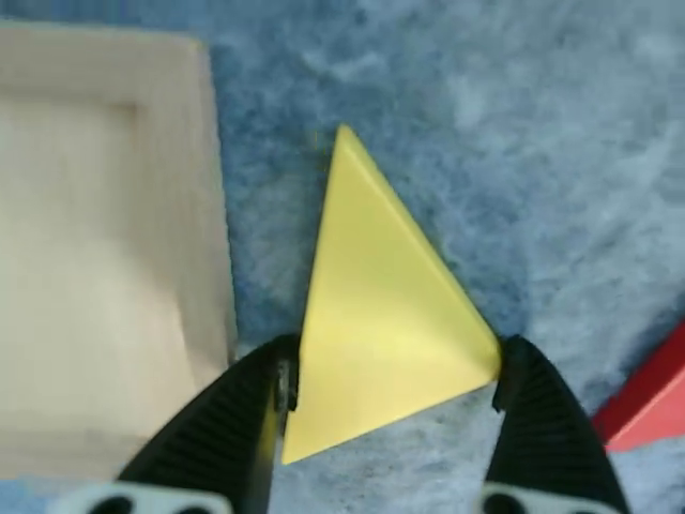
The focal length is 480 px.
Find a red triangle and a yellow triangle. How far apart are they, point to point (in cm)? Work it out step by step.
Red triangle: at (645, 412), depth ≈ 11.4 cm
Yellow triangle: at (398, 343), depth ≈ 10.7 cm
Offset in the image plane ≈ 6.1 cm
Depth offset = 11.4 − 10.7 = 0.7 cm
Distance = √(offset in the image plane² + depth offset²) = √(6.1² + 0.7²) = 6.1 cm
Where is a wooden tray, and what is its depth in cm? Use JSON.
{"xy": [118, 320], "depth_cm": 11.7}
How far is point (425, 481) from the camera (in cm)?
15.0
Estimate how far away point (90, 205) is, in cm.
9.9
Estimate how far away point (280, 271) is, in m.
0.108
